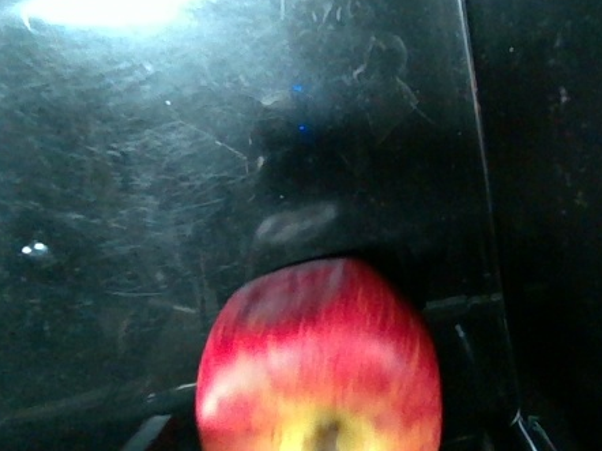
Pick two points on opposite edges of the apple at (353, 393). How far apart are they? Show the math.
Physical size ≈ 6.2 cm
Edge pixels: (197, 426), (439, 376)
Apparent size = √((439 − 197)² + (426 − 376)²) = 247 px
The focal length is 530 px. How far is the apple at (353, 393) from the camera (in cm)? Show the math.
Distance from the camera = focal length × physical size / apparent size = 530 × 6.2 / 247 = 13.3 cm
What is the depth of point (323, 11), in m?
0.156
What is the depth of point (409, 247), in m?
0.182
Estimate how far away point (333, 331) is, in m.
0.127
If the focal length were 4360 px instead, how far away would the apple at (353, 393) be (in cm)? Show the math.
Distance from the camera = focal length × physical size / apparent size = 4360 × 6.2 / 247 = 109.4 cm
